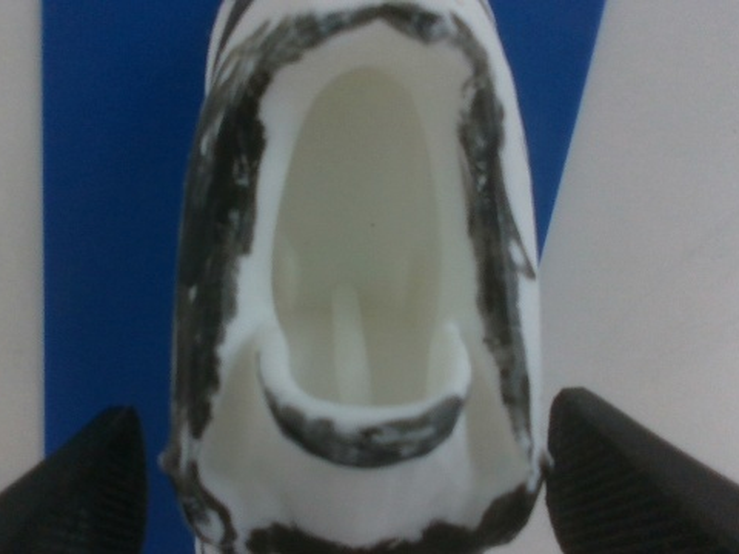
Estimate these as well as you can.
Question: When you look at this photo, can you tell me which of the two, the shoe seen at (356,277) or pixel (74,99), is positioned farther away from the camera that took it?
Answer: pixel (74,99)

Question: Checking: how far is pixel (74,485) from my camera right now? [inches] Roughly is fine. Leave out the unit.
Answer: 3

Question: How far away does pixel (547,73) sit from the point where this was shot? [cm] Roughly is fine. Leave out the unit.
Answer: 13

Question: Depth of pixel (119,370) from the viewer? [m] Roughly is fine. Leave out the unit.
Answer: 0.15

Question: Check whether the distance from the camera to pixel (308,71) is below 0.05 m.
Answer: no

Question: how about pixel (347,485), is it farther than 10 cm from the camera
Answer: no

